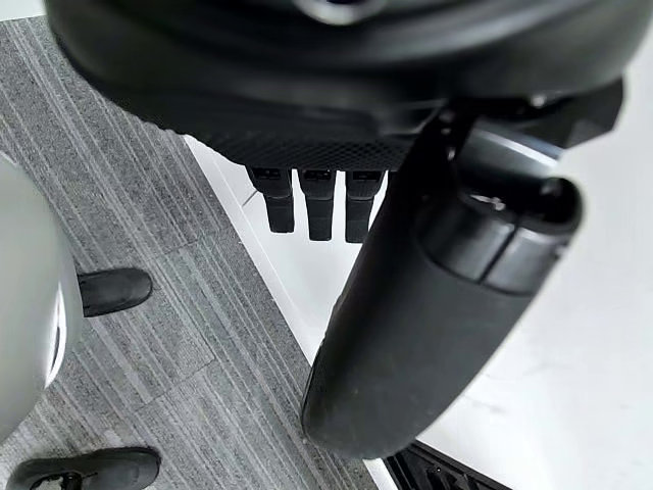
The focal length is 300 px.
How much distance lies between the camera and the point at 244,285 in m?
0.612

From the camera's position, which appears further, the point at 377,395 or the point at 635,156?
the point at 635,156

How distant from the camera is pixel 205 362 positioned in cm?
56.4

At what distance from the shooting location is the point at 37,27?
48.3 centimetres

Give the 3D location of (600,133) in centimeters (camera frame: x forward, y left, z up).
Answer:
(6.9, -5.9, 2.9)

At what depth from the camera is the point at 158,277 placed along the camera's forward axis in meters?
0.542

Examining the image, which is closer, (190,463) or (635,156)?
(635,156)

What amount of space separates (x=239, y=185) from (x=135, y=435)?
1.475 feet

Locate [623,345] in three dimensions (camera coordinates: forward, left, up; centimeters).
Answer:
(16.5, -15.5, -4.7)

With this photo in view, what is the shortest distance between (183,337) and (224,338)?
0.072 meters

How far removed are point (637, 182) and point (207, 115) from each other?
17.0 centimetres

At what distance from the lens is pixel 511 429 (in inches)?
10.64

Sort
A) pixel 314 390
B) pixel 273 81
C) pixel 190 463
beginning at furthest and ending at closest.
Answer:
pixel 190 463 → pixel 314 390 → pixel 273 81

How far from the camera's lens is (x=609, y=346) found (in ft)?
0.564

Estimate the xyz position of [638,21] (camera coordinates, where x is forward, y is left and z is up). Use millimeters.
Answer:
(46, -47, 37)

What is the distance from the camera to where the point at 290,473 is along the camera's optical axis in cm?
61.8

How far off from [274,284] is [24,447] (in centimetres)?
44.1

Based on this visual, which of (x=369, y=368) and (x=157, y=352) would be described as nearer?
(x=369, y=368)

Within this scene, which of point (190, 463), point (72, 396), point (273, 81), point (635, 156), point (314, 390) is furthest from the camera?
point (190, 463)

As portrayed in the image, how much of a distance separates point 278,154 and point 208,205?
0.580 meters

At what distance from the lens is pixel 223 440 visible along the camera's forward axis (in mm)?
565

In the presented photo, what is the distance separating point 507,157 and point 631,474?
11.11 inches

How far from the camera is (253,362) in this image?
605 mm
